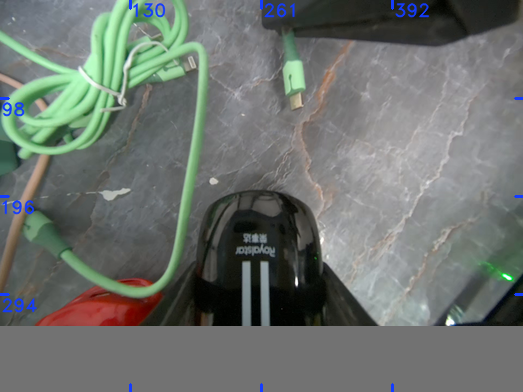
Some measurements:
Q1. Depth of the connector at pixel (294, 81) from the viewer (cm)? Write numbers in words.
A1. nine centimetres

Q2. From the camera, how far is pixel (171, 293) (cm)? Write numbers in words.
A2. seven centimetres

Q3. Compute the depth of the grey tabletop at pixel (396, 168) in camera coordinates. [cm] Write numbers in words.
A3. eleven centimetres

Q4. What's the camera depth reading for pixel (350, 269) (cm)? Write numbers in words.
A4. ten centimetres

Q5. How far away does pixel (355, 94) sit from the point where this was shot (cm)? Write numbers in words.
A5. eleven centimetres

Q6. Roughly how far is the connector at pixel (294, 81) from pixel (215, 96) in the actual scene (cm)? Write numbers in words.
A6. five centimetres

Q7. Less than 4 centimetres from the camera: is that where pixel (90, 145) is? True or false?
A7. false

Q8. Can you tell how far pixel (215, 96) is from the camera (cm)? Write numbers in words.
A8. eleven centimetres

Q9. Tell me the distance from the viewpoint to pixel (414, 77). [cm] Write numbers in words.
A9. eleven centimetres

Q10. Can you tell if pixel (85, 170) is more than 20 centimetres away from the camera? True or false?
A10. false

